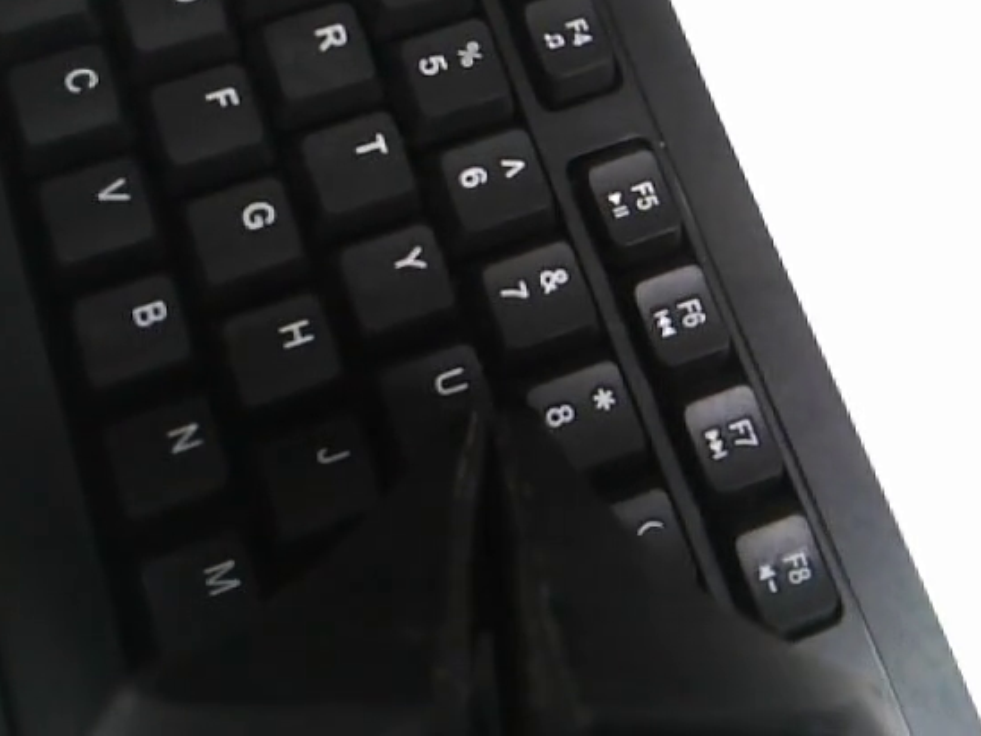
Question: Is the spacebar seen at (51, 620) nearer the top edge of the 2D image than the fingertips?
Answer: no

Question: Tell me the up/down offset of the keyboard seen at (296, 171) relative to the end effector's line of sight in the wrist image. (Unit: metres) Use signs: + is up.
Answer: 0.041

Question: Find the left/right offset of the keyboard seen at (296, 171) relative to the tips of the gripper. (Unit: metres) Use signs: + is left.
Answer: 0.028

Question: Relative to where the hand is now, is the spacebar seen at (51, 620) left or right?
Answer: left

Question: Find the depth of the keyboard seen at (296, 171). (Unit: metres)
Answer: 0.133

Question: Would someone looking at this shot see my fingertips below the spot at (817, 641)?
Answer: no

